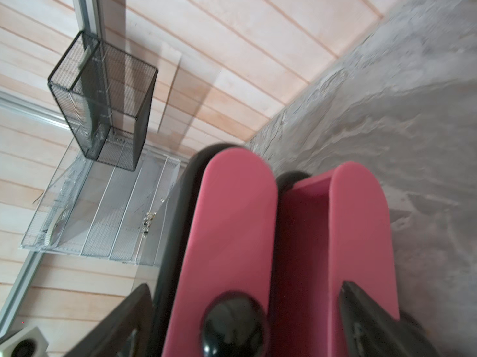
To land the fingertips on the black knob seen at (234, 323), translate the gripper 0.006 m to the left, 0.004 m down and 0.009 m back.
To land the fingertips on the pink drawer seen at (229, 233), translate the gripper 0.011 m to the left, 0.006 m up and 0.031 m forward.
